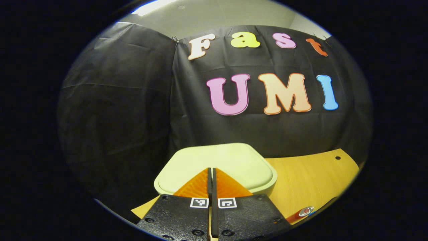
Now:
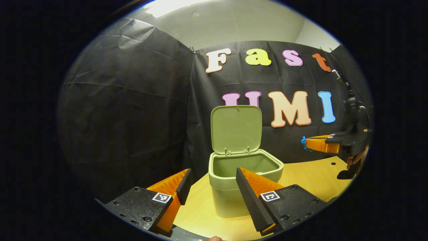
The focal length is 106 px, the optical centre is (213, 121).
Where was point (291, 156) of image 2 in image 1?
[290, 148]
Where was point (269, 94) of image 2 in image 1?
[260, 77]
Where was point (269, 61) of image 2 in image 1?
[258, 43]
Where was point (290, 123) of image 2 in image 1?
[287, 109]
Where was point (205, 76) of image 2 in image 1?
[187, 64]
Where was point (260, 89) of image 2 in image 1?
[248, 72]
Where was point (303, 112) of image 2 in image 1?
[301, 97]
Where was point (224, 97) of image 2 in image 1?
[208, 83]
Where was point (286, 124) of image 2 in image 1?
[282, 111]
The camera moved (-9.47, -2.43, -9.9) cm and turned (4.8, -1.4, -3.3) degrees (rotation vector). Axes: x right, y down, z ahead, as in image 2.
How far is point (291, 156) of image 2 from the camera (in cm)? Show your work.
Same point in image 1: (290, 148)
Lens distortion: too large to triangulate
Estimated depth ≈ 64.1 cm
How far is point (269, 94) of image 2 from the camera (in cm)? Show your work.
Same point in image 1: (260, 77)
Lens distortion: too large to triangulate
Estimated depth ≈ 69.7 cm
